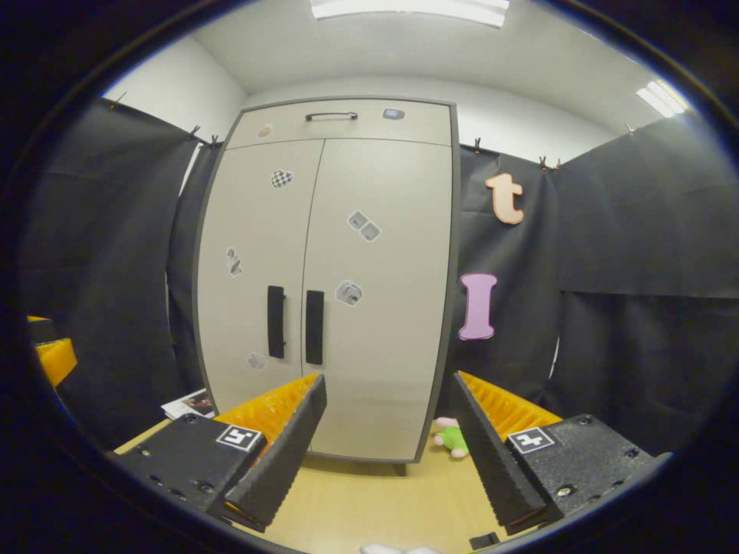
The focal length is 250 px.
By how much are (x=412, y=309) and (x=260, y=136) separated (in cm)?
50.1

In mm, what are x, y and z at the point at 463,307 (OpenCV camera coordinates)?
(414, 153, 1030)

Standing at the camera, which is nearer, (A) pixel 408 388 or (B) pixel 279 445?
(B) pixel 279 445

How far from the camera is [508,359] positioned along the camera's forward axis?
3.360 ft

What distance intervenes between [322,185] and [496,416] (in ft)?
1.45

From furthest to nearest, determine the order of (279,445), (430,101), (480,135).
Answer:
1. (480,135)
2. (430,101)
3. (279,445)

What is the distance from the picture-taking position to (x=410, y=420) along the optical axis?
16.51 inches

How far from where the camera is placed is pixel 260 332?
0.43 meters

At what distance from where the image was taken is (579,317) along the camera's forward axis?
0.87 meters

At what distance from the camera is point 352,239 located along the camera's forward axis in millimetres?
417

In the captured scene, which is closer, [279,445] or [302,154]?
[279,445]

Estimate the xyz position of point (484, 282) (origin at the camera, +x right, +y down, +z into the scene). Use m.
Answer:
(0.521, 0.024, 1.032)

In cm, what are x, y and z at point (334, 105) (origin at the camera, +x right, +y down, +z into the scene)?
(-8.1, -40.2, 39.0)

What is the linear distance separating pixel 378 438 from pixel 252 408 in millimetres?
454

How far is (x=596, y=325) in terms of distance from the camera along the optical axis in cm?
74.1

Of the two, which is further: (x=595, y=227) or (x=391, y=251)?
(x=595, y=227)

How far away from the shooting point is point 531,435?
2.48 inches

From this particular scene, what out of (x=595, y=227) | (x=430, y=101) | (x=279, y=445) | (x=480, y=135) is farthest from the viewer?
(x=480, y=135)

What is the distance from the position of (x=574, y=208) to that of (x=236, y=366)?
156.1 cm

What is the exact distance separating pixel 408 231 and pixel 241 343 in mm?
403

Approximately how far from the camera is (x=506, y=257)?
1.04 m

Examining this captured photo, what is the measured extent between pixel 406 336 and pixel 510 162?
1293mm

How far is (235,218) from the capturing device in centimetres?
41.7
